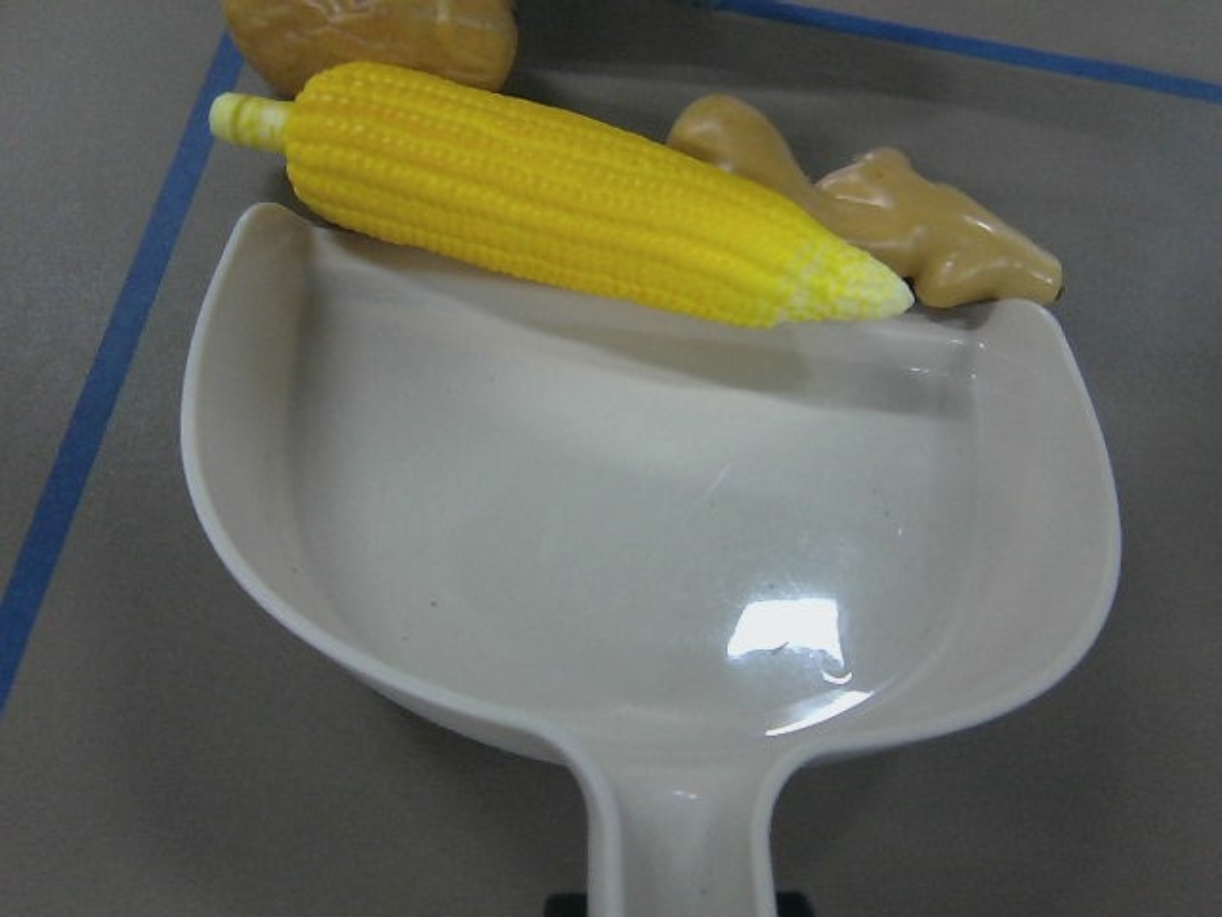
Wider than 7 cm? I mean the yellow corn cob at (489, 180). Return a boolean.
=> False
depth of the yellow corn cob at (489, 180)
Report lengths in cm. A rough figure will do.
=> ~24 cm
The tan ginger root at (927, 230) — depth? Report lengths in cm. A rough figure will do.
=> ~27 cm
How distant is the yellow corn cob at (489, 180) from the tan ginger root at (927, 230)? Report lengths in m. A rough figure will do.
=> ~0.13 m
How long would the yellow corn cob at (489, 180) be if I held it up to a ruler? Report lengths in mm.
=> ~204 mm
